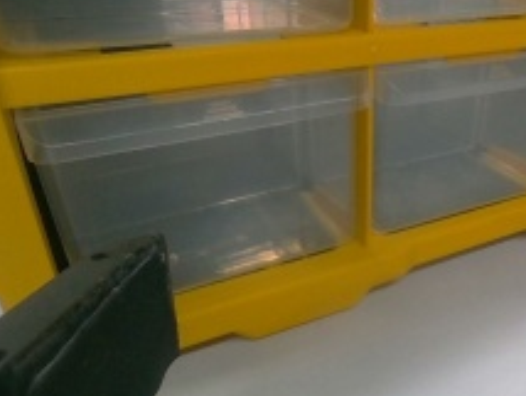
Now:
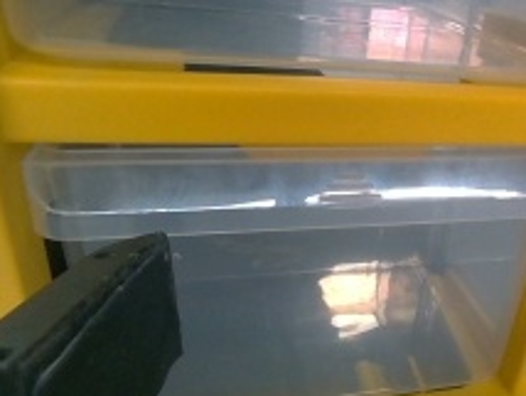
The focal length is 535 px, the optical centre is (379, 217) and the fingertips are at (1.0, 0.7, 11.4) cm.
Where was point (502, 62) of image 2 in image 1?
[310, 23]
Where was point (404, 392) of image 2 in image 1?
[293, 258]
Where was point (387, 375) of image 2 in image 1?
[278, 247]
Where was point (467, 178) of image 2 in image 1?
[296, 95]
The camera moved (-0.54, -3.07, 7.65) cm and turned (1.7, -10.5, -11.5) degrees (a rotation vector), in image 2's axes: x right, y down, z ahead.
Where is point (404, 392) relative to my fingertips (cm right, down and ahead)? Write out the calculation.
In image 1: (293, 258)
Lens distortion: small
Corrected for the turn = (293, 258) rotated by (-1.7, 10.5, 11.5) degrees = (383, 265)
Parallax in y = 265 − 392 = -127 px
Pixels from centre = 265 − 217 = 48 px
Depth = (focal length × move down − pixels from centre × move ahead) ÷ parallax = (535 × (-3.07) − 48 × 7.65) ÷ (-127) = (-1642.45 − 367.2) ÷ (-127) = -2009.65 ÷ (-127) = 15.8 cm
Right of the camera = (x − centre x) × depth ÷ focal length = (404 − 379) × 15.8 ÷ 535 = 0.7 cm
Down from the camera = (y − centre y) × depth ÷ focal length = (392 − 217) × 15.8 ÷ 535 = 5.2 cm
From the fingertips = (right, down, depth) − fingertips = (0.7, 5.2, 15.8) − (1.0, 0.7, 11.4) = (-0.3, 4.5, 4.4) cm
Between the fingers? no
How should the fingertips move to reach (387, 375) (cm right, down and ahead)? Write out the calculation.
In image 1: (278, 247)
Lens distortion: small
Corrected for the turn = (278, 247) rotated by (-1.7, 10.5, 11.5) degrees = (371, 252)
Parallax in y = 252 − 375 = -123 px
Pixels from centre = 252 − 217 = 35 px
Depth = (focal length × move down − pixels from centre × move ahead) ÷ parallax = (535 × (-3.07) − 35 × 7.65) ÷ (-123) = (-1642.45 − 267.75) ÷ (-123) = -1910.2 ÷ (-123) = 15.5 cm
Right of the camera = (x − centre x) × depth ÷ focal length = (387 − 379) × 15.5 ÷ 535 = 0.2 cm
Down from the camera = (y − centre y) × depth ÷ focal length = (375 − 217) × 15.5 ÷ 535 = 4.6 cm
From the fingertips = (right, down, depth) − fingertips = (0.2, 4.6, 15.5) − (1.0, 0.7, 11.4) = (-0.8, 3.9, 4.1) cm
Between the fingers? no
